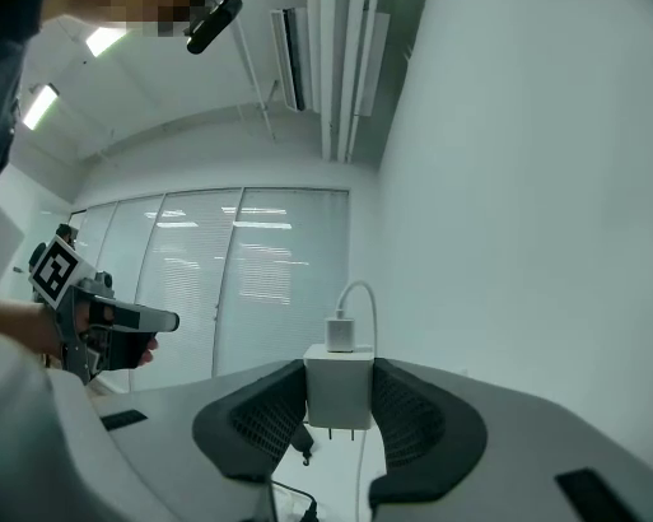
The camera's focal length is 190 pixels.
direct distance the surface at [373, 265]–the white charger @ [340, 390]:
153 cm.
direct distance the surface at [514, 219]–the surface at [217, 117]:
345 cm.
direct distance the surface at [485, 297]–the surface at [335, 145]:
191 cm.
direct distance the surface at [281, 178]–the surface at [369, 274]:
130 cm.
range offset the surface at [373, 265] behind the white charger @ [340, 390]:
148 cm.
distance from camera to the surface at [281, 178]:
189 cm.
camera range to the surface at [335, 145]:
179 cm.
